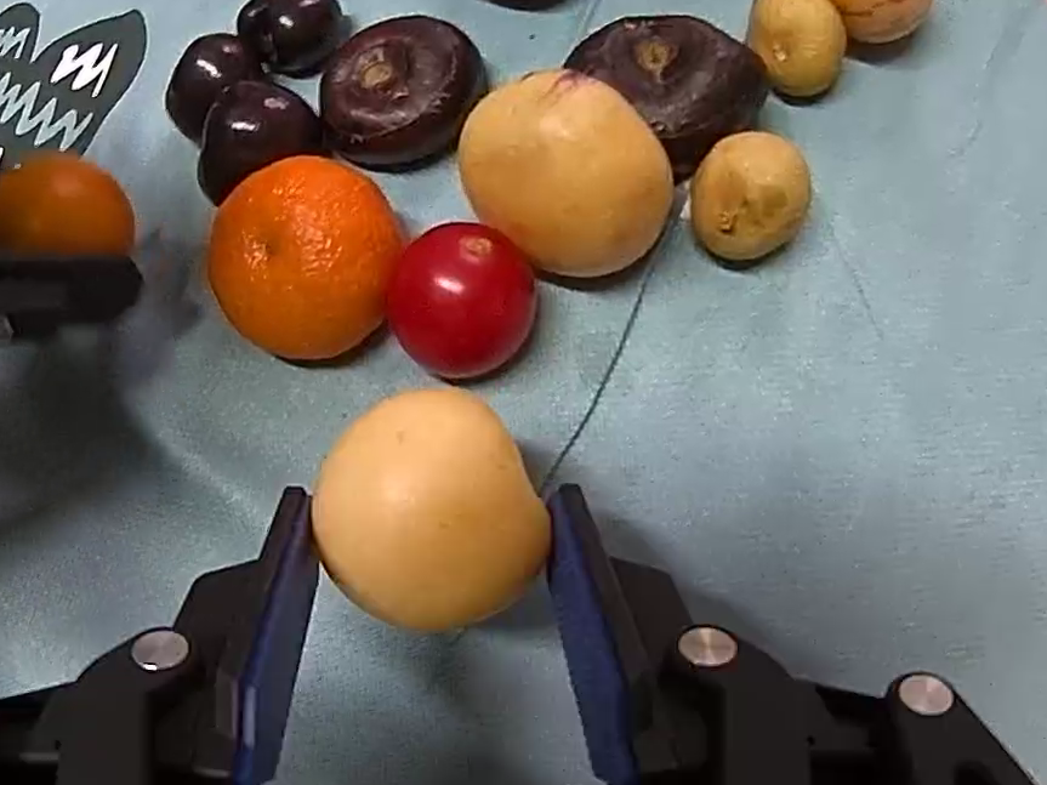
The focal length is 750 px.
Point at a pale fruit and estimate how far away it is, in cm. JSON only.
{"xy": [430, 521], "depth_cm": 10.3}
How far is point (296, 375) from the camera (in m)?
0.173
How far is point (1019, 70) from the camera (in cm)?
15.2
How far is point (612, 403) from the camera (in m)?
0.153
